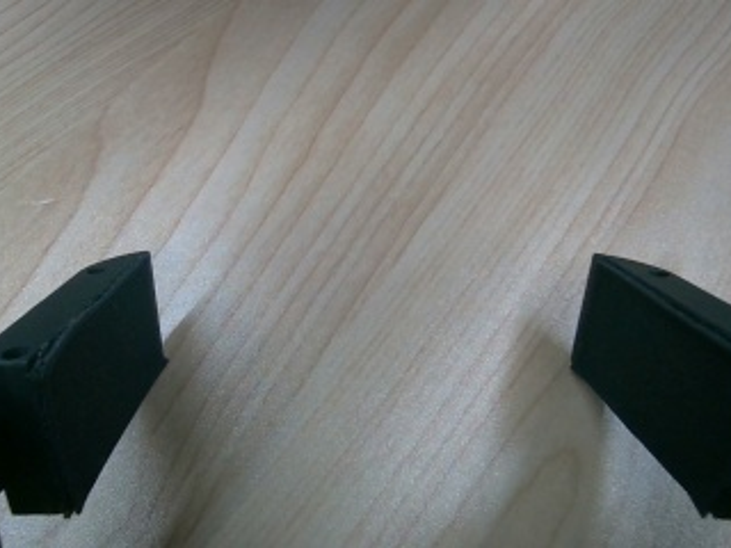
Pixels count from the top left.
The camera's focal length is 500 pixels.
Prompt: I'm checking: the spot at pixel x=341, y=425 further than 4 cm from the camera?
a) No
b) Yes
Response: b

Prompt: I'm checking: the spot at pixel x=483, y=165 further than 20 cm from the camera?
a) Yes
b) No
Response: b

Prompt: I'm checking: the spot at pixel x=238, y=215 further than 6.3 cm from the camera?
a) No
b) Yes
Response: b

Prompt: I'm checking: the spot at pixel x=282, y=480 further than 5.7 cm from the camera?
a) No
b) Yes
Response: b

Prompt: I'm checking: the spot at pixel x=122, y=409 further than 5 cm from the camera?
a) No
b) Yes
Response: b

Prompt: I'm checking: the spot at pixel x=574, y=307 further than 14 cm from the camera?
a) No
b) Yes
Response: a

